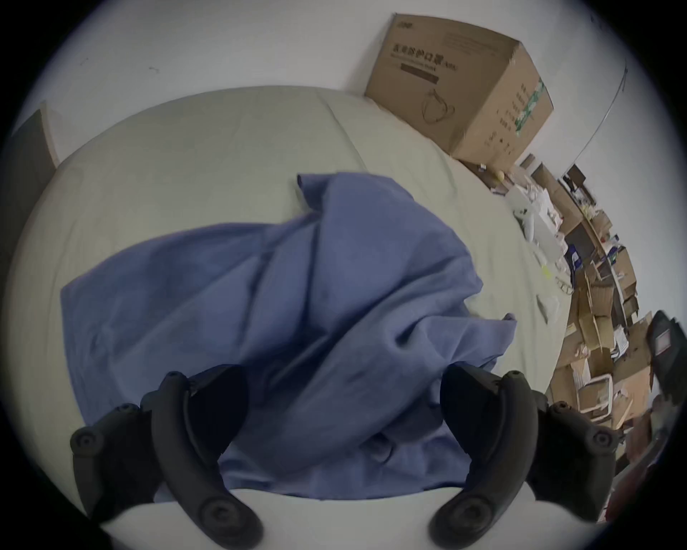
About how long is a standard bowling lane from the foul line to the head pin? It is about 60 feet, or roughly 18 metres.
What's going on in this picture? A rumpled blue cloth lies on a pale covered surface in front of black gripper parts, with cardboard boxes in the background.
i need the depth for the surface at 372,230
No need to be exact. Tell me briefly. It's roughly 15 centimetres from the lens.
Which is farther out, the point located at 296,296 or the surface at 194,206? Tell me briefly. Farther: the surface at 194,206
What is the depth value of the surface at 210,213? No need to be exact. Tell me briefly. It's about 17 centimetres away.
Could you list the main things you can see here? Blue cloth, pale covered surface, cardboard boxes, black gripper parts, white wall
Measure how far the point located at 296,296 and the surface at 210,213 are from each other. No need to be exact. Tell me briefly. The distance is about 14 centimetres.
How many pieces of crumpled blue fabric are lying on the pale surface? There is one piece of crumpled blue fabric.
